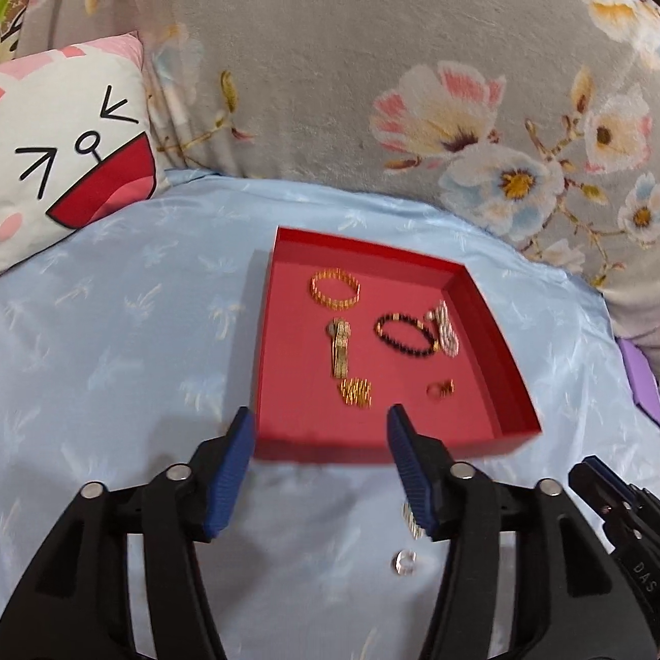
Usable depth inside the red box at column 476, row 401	4.4 cm
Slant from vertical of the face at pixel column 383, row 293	88 deg
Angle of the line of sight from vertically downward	45 deg
